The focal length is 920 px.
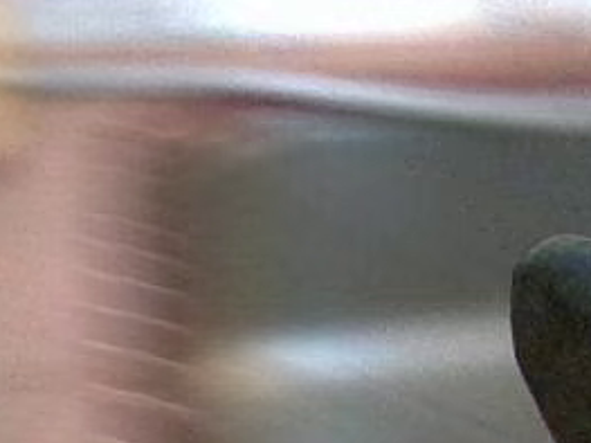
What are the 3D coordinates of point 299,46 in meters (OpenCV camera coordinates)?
(0.001, -0.089, 0.464)

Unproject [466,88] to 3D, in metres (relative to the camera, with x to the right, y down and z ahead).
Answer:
(0.080, -0.063, 0.442)

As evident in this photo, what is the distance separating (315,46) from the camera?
1.523 ft

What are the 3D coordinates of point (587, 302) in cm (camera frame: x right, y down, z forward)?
(2.8, 0.8, 9.2)

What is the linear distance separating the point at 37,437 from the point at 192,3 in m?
0.30

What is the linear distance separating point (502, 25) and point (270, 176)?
16.3 cm

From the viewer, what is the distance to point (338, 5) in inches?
19.54

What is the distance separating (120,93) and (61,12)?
7.8 cm

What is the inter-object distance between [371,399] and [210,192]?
0.14 metres

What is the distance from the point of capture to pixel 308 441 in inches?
17.34

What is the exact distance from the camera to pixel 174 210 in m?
0.41

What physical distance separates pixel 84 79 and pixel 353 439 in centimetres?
21.6

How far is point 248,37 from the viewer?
18.68 inches

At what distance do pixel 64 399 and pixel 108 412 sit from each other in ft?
0.04

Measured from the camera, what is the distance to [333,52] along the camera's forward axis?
0.46 metres

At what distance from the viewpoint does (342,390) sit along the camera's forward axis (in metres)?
0.47

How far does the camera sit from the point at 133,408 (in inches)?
9.38

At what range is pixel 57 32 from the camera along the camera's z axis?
0.46 metres
